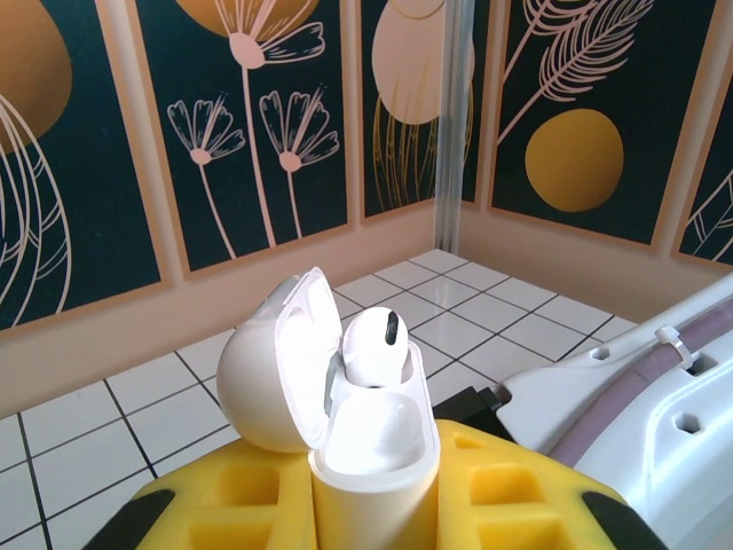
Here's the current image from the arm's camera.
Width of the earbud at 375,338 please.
approximately 15 millimeters
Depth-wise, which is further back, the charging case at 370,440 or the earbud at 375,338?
the earbud
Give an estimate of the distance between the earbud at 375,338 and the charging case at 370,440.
approximately 26 millimeters
